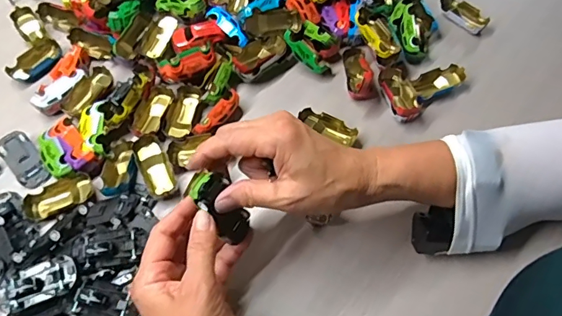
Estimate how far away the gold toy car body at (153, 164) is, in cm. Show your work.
Endpoints: (143, 137), (168, 199)
Actual span ≈ 6.7 cm
Span in pixels = √((168 − 143)² + (199 − 137)²) = 67 px
Focal length ≈ 450 px
Depth = focal length × actual span ÷ span in pixels = 450 × 6.7 ÷ 67 = 45.0 cm
